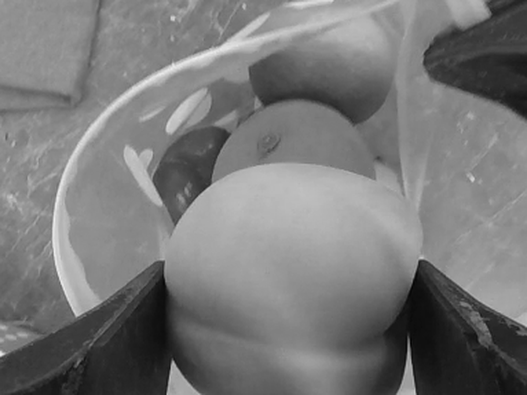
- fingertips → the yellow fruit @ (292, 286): 3.8 cm
